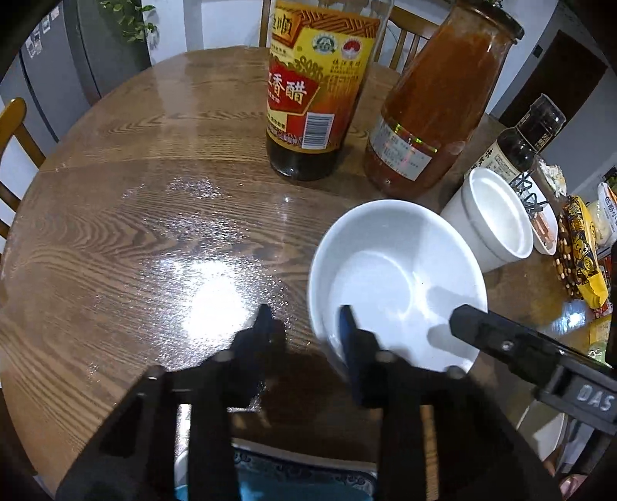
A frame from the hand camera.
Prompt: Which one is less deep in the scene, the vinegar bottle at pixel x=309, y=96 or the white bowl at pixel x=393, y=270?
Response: the vinegar bottle

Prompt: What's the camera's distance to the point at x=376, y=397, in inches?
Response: 2.6 inches

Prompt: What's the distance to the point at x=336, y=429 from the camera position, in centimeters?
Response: 12.4 centimeters

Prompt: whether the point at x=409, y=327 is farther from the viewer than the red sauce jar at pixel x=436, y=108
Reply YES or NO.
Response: YES

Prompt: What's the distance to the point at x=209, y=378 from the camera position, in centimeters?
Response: 6.4 centimeters

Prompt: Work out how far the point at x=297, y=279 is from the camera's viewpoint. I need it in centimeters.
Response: 16.1 centimeters

